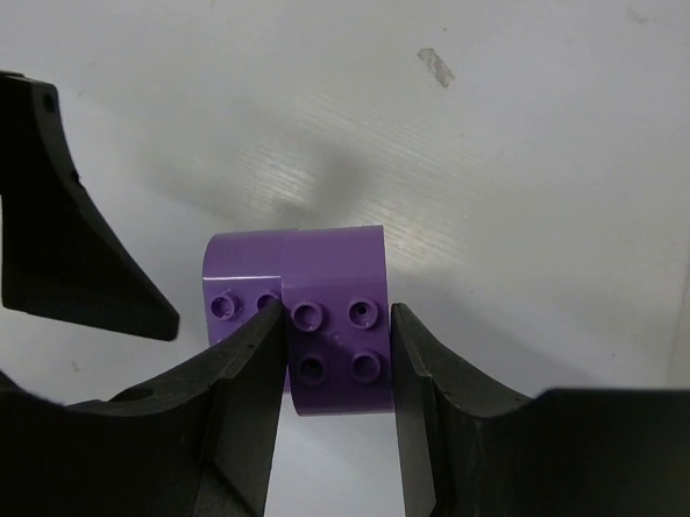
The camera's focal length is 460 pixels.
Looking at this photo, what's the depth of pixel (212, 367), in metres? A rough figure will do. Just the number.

0.09

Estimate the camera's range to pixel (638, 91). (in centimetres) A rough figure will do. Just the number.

25

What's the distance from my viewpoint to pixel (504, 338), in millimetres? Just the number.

264

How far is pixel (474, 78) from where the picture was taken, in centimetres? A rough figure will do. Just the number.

28

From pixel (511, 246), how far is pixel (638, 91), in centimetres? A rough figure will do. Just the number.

11

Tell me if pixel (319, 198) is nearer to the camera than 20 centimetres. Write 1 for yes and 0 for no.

0

